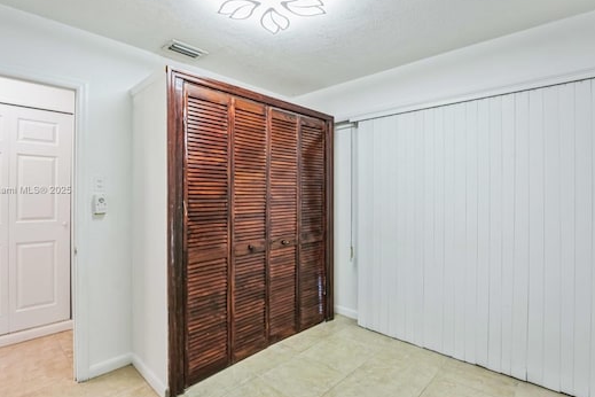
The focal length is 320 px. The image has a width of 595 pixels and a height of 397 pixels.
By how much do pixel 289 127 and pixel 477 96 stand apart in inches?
58.0

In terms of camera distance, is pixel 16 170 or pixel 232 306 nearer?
pixel 232 306

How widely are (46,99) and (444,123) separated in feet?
11.7

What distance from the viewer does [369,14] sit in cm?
199

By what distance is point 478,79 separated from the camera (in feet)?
7.92

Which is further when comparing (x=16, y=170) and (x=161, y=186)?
(x=16, y=170)

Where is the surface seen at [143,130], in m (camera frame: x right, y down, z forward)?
(-1.10, -0.49, 2.26)

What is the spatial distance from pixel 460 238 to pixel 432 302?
582 mm

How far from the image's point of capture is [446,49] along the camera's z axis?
251 centimetres

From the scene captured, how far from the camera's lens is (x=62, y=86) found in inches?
82.9

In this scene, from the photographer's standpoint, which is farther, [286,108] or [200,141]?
[286,108]

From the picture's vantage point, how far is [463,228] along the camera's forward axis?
2507 mm

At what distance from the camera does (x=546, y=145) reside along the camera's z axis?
2138mm

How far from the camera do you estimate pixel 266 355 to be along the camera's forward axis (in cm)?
255

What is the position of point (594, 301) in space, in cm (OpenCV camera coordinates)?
(180, 62, 201)

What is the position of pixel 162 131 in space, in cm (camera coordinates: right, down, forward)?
(-88, -44, 204)

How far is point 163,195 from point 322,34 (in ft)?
5.09

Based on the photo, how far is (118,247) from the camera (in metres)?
2.36

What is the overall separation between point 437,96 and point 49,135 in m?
3.52

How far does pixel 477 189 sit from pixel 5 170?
3.94 meters

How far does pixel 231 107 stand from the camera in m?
2.32
